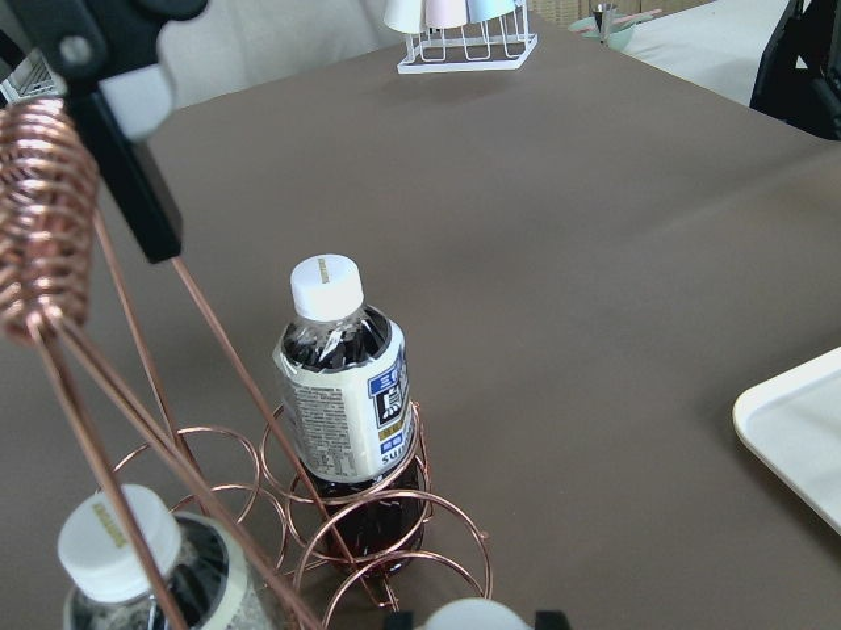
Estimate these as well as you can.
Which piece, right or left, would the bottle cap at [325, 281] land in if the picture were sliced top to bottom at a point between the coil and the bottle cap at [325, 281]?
Right

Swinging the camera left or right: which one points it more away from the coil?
Right

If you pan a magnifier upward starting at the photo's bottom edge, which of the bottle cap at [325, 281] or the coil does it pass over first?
The bottle cap

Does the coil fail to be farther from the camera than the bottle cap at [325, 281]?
Yes

